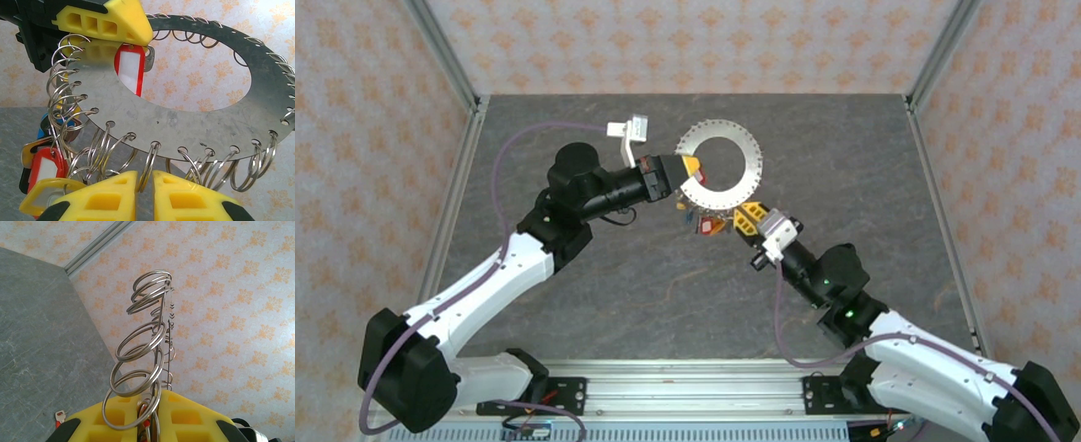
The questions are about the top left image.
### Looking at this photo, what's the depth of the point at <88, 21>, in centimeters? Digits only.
12.9

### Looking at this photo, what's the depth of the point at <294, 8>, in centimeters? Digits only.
50.0

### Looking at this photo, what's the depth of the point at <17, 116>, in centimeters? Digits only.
60.4

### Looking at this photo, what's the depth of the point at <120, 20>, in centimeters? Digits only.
12.7

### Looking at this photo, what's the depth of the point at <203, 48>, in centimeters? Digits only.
63.9

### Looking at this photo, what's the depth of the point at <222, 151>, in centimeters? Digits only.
8.7

